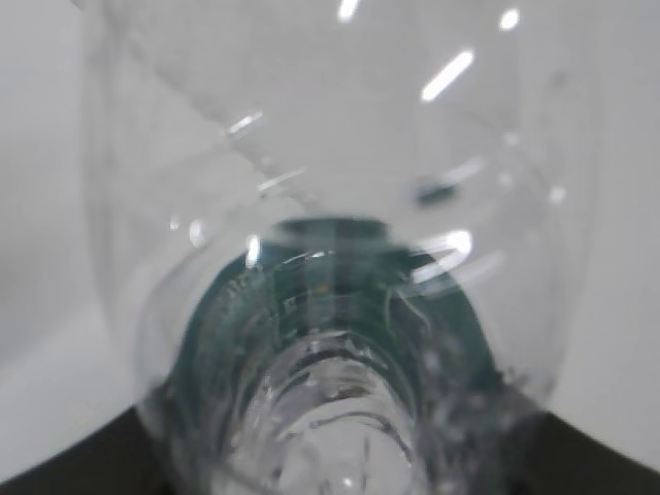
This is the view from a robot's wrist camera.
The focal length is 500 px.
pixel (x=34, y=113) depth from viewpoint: 16 inches.
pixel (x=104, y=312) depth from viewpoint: 13 inches.
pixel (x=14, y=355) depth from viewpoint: 12 inches.
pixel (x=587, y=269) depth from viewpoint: 17 inches.
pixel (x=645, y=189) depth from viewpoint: 15 inches.
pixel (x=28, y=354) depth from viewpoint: 12 inches.
